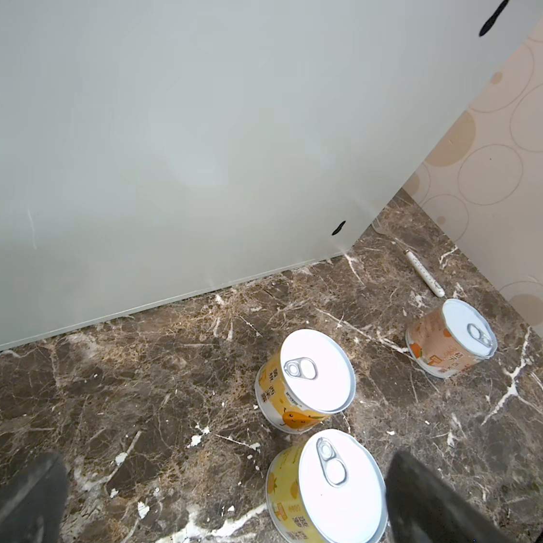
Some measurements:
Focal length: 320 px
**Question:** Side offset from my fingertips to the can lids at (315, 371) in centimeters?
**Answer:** To line the gripper up with the can lids at (315, 371), it needs to move 8.5 centimeters right.

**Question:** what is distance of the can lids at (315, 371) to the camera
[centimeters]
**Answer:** The can lids at (315, 371) lies at roughly 29.2 centimeters from the camera.

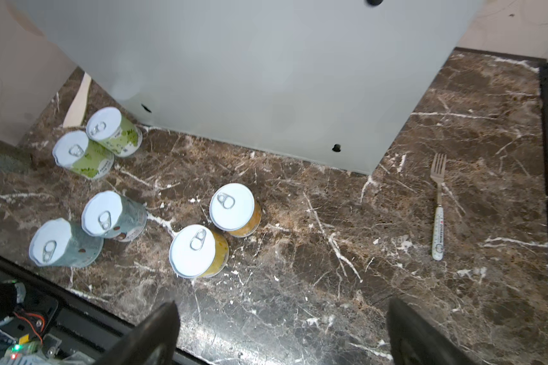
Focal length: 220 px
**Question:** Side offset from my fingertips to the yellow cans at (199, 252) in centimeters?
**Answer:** To line the gripper up with the yellow cans at (199, 252), it needs to move 12.5 centimeters left.

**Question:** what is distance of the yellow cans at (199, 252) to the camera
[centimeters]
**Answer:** The yellow cans at (199, 252) lies at roughly 33.1 centimeters from the camera.

